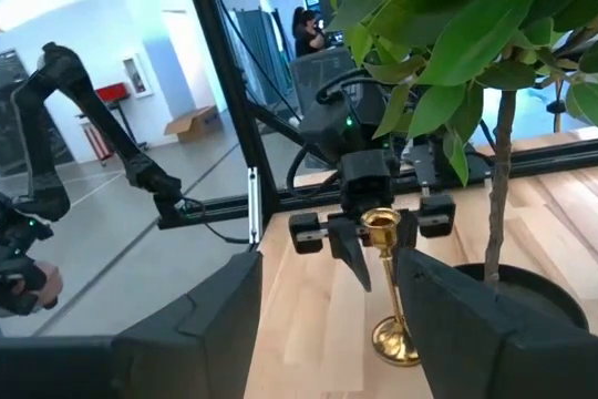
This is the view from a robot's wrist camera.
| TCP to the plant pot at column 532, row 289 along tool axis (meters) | 0.158 |
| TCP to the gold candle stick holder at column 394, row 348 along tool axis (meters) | 0.205 |
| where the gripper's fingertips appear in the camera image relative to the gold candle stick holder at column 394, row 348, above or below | above |
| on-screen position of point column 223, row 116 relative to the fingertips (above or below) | above |
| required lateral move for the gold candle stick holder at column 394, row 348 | right |
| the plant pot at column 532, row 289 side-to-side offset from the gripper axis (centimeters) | right: 18.5 |
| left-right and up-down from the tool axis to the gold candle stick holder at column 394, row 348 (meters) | right: 0.091; down: 0.224 |
